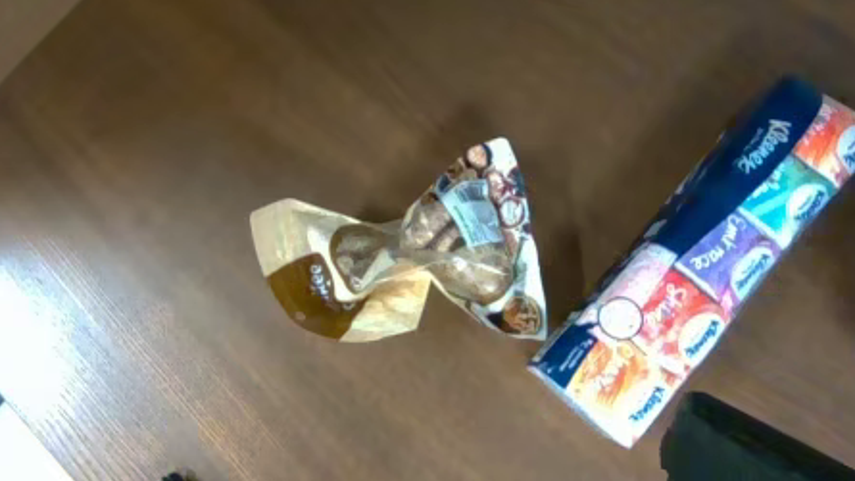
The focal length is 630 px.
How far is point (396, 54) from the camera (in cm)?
52.4
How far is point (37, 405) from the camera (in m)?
0.50
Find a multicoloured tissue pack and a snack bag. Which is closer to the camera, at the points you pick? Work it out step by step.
Multicoloured tissue pack: pixel (640, 335), depth ≈ 39.7 cm
Snack bag: pixel (348, 270), depth ≈ 44.2 cm
Depths: 39.7 < 44.2
Answer: multicoloured tissue pack
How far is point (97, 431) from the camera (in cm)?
48.9
